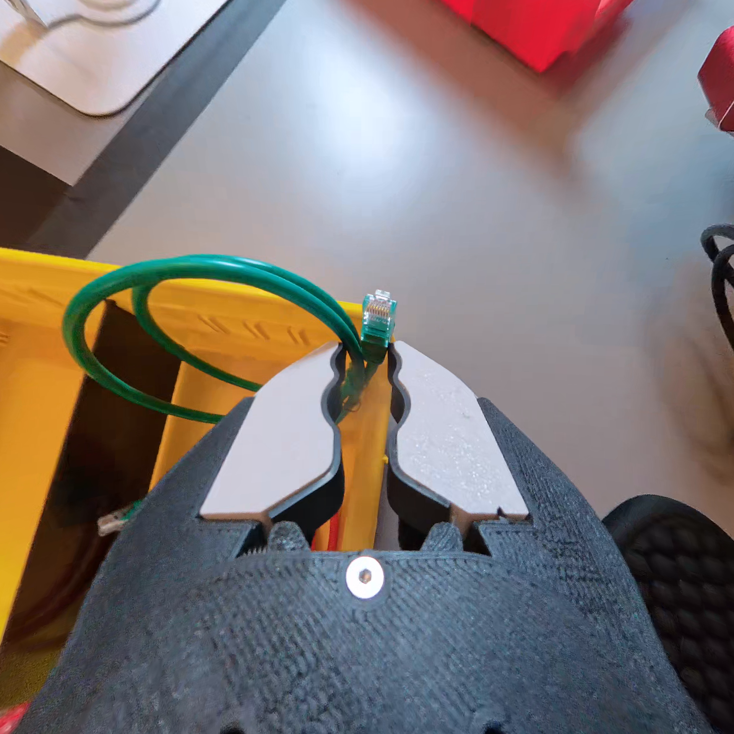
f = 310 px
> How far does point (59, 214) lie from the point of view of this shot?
~24.3 centimetres
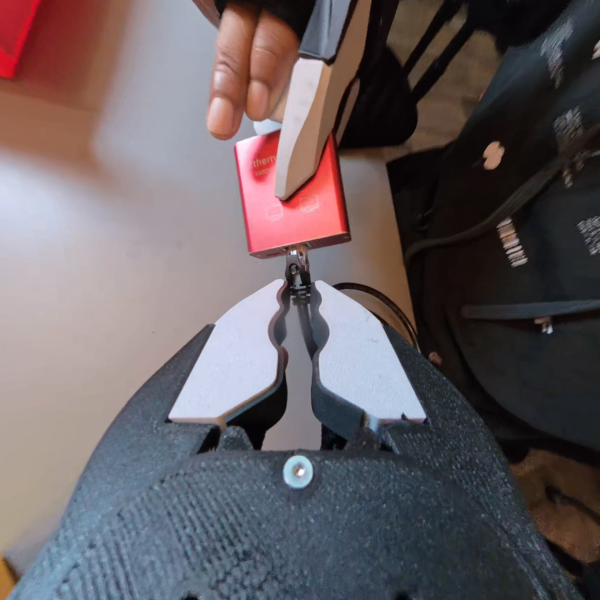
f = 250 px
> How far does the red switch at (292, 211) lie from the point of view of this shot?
~13.3 centimetres
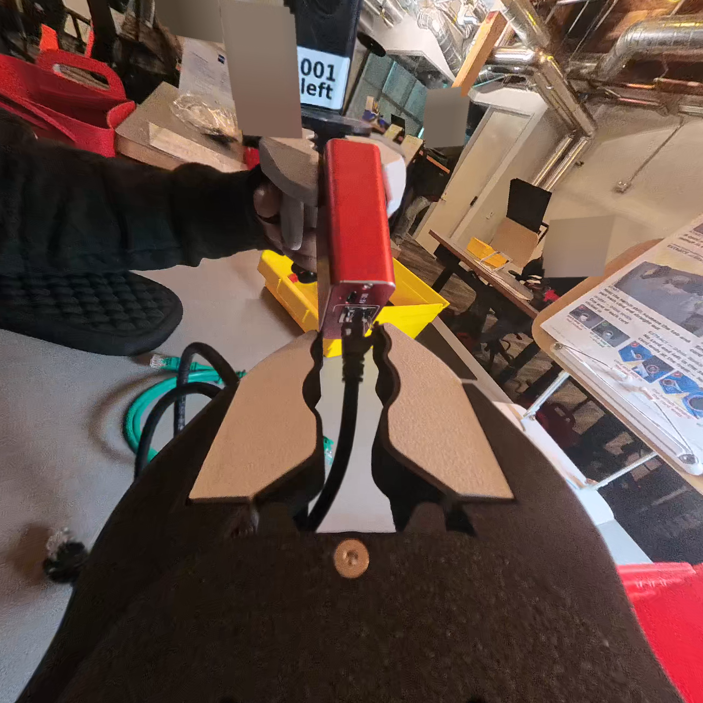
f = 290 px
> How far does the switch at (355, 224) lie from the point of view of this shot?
~10.4 centimetres
